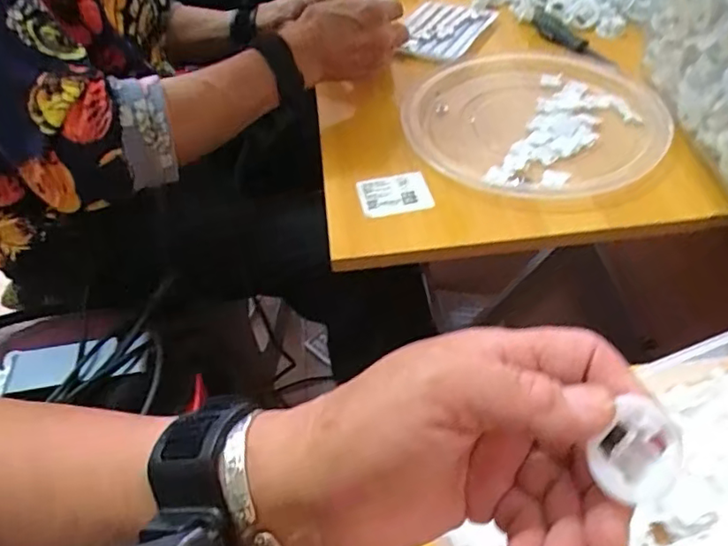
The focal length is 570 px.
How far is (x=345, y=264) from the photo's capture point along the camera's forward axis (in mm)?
439

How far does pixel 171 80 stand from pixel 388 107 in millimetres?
270

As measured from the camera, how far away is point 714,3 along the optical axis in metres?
0.44

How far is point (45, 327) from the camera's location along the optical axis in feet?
2.01

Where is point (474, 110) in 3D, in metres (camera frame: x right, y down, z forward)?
(0.110, -0.161, 0.563)

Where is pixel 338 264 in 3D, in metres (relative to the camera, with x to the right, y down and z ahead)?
(-0.019, -0.006, 0.437)

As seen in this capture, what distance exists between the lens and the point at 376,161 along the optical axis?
0.69 metres

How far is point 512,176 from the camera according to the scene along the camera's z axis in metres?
0.48

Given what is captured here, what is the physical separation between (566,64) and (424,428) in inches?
21.75

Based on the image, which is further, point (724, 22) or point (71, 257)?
point (71, 257)

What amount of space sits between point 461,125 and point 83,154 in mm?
335

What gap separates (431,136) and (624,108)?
0.601 ft

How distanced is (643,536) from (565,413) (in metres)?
0.15

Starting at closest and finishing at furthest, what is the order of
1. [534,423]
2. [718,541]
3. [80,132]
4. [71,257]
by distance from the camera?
[534,423] < [718,541] < [80,132] < [71,257]

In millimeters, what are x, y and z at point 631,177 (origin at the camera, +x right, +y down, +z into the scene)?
(222, -80, 472)

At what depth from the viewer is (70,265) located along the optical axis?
23.96 inches

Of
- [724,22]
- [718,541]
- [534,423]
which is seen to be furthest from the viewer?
[724,22]

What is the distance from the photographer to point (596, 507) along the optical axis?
189mm

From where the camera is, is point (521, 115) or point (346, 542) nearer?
point (346, 542)

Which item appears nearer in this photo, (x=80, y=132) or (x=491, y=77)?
(x=80, y=132)

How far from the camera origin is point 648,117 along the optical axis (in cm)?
52.7

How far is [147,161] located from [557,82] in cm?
41.1

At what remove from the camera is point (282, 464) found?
191mm
